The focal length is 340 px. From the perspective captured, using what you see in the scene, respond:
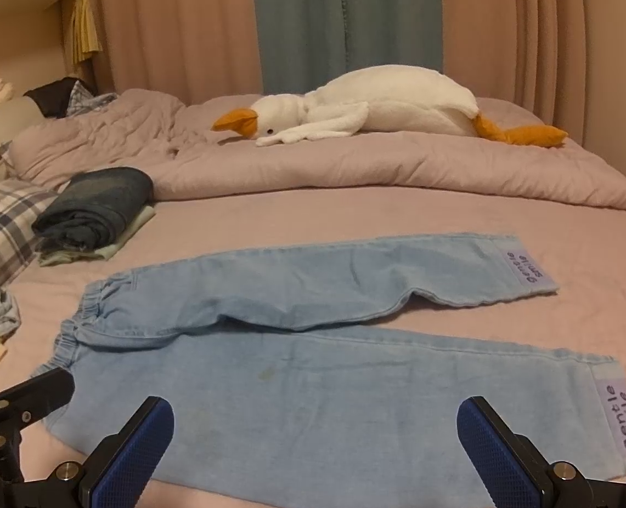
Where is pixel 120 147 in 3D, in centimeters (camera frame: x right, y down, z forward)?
(-57.5, -33.7, 86.9)

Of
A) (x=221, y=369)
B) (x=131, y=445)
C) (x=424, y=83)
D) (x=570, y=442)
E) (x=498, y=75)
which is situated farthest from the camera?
(x=498, y=75)

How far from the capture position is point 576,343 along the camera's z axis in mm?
275

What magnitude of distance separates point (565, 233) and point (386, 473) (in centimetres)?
49.6

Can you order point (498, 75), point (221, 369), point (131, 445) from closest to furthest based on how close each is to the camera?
point (131, 445), point (221, 369), point (498, 75)

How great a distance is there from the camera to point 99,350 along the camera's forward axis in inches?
13.04

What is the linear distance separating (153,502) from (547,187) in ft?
2.544

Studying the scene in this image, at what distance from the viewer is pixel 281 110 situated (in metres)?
0.835

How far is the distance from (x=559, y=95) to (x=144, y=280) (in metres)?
1.637

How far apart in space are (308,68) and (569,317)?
4.032 feet

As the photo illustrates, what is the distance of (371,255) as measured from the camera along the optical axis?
0.431 m

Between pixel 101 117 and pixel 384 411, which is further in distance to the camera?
pixel 101 117

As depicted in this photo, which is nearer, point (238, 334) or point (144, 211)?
point (238, 334)

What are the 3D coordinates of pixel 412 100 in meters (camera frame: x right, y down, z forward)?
(0.224, -0.361, 0.704)

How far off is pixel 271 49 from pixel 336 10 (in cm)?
29.3

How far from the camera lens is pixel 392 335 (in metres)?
0.319

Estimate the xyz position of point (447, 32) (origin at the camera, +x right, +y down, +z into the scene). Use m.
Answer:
(0.512, -0.890, 1.044)

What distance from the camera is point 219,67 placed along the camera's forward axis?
121.6 cm

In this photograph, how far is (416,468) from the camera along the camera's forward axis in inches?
8.02

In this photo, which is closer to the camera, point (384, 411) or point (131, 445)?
point (131, 445)

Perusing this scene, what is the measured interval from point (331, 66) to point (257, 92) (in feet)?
1.045

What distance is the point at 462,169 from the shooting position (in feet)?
1.938

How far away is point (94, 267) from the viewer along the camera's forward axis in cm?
50.6
